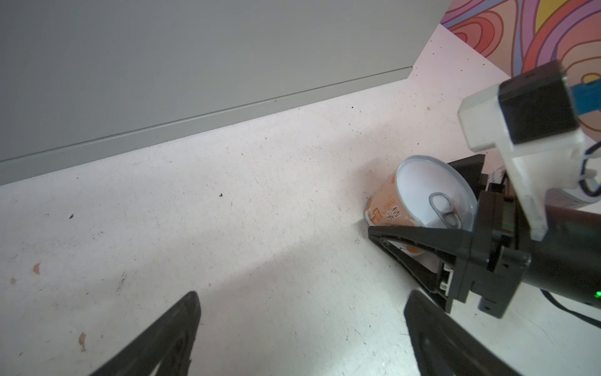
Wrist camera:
> can u tell if the orange-labelled can at (x=419, y=192) is left or right of gripper
Right.
> Along the gripper's forward direction, how far do the fingertips have left to the orange-labelled can at (x=419, y=192)? (Unit: centimeters) Round it. Write numbers in words.
Nine centimetres.
